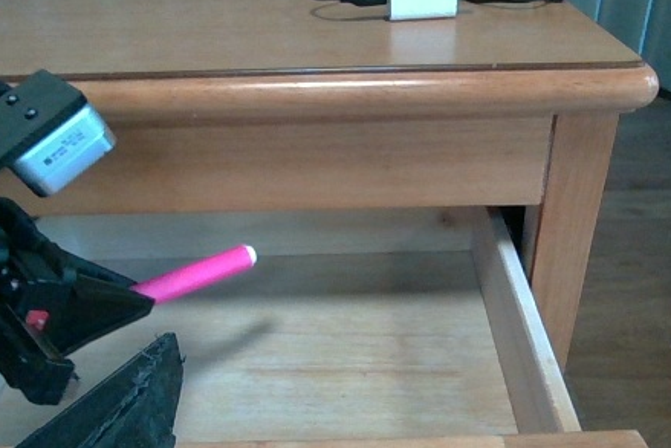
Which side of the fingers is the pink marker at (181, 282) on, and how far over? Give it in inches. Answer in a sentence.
The left/right gap between the gripper fingers and the pink marker at (181, 282) measures 5 inches to the left.
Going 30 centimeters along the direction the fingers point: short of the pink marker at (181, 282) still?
No.
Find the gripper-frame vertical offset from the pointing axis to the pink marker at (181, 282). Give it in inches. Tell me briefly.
Go 5 inches down.
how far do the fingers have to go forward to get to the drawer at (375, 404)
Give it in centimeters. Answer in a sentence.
Projected onto the approach axis, the distance from the fingertips to the drawer at (375, 404) comes to 20 centimeters.
